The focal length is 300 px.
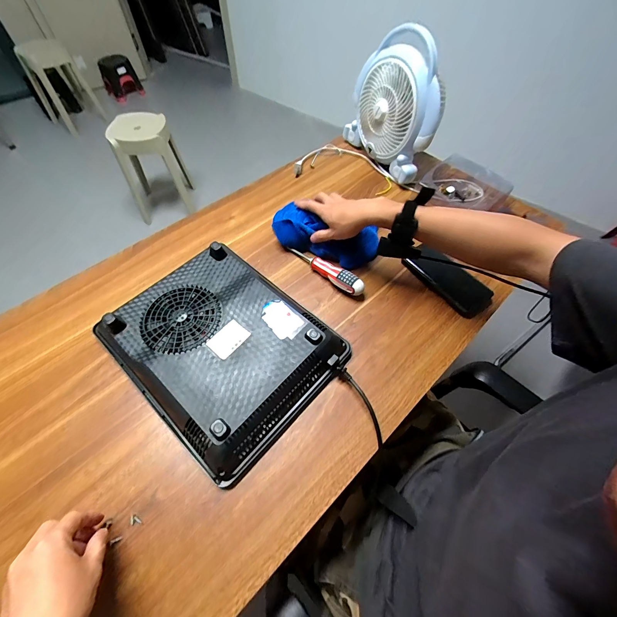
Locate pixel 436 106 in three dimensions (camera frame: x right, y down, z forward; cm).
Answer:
(26.5, -41.8, 62.5)

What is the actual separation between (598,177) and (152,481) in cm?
125.1

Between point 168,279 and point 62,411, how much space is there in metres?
0.25

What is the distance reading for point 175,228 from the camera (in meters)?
0.63

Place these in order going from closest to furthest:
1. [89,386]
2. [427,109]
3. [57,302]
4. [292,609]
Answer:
1. [292,609]
2. [89,386]
3. [57,302]
4. [427,109]

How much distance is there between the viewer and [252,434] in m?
0.40

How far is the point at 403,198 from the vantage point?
28.44 inches

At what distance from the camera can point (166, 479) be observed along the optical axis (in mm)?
404

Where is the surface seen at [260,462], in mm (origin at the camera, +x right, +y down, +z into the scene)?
(-66, 211, 413)

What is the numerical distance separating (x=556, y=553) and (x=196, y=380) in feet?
1.28

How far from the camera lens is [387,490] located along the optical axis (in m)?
0.48

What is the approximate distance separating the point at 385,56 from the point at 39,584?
956mm

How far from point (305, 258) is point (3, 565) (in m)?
0.58

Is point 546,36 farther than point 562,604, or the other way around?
point 546,36

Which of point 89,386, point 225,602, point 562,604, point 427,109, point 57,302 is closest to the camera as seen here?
point 562,604

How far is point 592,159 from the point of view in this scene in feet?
2.53

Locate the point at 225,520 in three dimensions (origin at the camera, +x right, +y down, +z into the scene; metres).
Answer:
(-0.103, 0.263, 0.375)

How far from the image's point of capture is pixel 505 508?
0.802 ft

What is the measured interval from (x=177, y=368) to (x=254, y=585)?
27.5 cm

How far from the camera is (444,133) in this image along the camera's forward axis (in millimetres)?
832

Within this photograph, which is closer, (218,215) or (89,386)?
(89,386)

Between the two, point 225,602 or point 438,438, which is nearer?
point 225,602

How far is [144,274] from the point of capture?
0.57 metres
